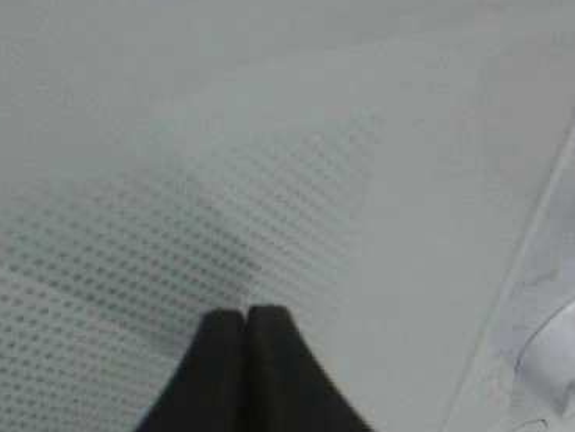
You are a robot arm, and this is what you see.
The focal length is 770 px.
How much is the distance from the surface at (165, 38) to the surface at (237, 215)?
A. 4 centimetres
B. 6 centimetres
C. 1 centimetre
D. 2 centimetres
A
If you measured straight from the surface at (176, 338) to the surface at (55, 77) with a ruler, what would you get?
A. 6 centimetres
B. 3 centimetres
A
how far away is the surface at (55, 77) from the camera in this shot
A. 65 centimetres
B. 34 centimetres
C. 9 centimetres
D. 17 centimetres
C
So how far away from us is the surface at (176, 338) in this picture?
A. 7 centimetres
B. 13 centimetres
B
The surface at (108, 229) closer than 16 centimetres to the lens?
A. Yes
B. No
A
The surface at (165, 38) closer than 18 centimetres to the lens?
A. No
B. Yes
B
